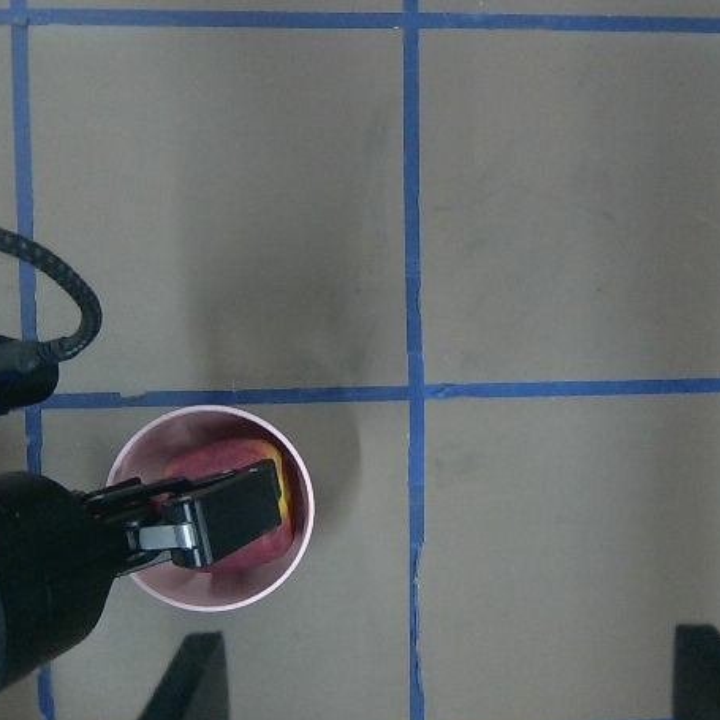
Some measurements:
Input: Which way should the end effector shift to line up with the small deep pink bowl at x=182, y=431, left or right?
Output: left
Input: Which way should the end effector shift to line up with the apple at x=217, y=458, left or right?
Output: left
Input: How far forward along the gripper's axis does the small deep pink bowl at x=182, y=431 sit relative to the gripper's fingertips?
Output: 272 mm
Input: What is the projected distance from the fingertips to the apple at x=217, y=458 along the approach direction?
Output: 260 mm
